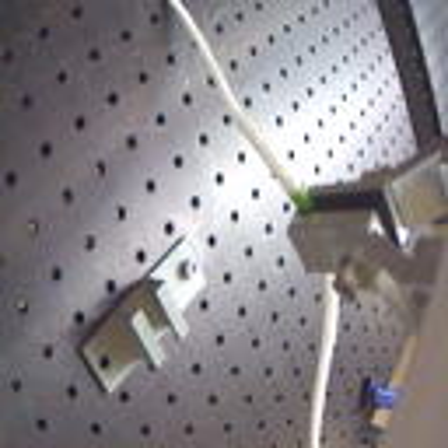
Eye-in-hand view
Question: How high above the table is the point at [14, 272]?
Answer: 0.0 centimeters

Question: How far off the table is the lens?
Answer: 22.0 centimeters

